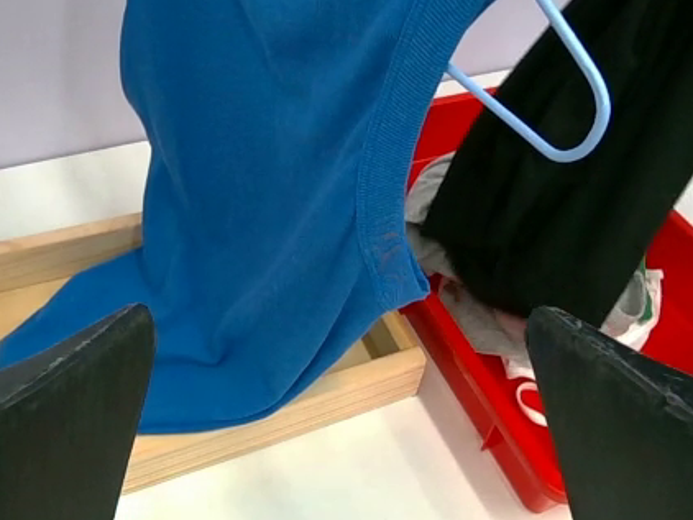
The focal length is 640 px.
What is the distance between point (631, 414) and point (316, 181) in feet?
0.822

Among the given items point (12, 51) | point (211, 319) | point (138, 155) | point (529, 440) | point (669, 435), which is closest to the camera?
point (669, 435)

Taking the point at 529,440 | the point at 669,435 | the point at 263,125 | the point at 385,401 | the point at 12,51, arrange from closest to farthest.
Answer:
1. the point at 669,435
2. the point at 263,125
3. the point at 529,440
4. the point at 385,401
5. the point at 12,51

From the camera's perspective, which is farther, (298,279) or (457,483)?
(457,483)

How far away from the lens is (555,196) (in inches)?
18.52

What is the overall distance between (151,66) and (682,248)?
505mm

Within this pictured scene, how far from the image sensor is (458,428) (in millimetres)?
528

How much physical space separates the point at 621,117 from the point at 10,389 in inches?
16.04

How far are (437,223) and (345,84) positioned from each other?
261 mm

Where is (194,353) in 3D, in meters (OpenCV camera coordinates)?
(-0.114, 0.070, 0.482)

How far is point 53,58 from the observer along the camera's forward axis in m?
0.630

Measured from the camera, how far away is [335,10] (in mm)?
275

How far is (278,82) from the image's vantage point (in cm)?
33.7

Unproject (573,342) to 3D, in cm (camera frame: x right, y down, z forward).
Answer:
(4.4, 1.6, 12.3)

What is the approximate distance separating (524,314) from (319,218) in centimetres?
24.5

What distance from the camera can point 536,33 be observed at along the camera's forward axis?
2.958ft

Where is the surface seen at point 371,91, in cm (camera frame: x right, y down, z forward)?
(1.1, -7.3, 27.6)

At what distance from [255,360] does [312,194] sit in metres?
0.155

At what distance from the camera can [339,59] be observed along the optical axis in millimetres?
287

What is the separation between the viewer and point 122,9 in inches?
24.53

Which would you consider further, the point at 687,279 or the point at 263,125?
the point at 687,279

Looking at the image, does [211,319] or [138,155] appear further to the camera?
[138,155]

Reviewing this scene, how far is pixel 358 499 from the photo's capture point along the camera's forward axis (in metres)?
0.482
